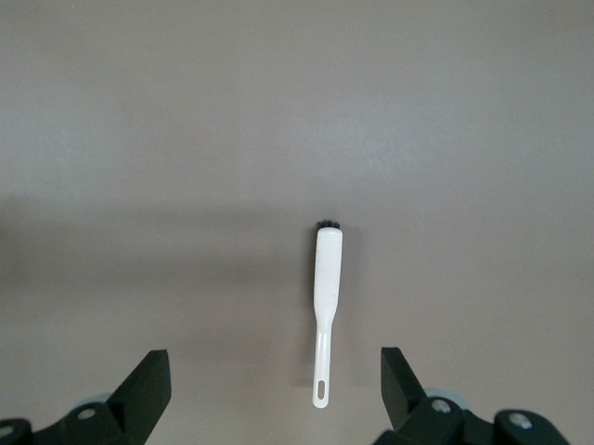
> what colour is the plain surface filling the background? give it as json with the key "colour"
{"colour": "grey"}
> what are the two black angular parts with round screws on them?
they're the fingers of the gripper.
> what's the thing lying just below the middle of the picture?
it's a small white brush with dark bristles.
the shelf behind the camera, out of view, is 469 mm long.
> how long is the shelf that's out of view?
the shelf is 469 mm long.
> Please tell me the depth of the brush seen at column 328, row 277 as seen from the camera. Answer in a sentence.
That's 54.8 centimetres.
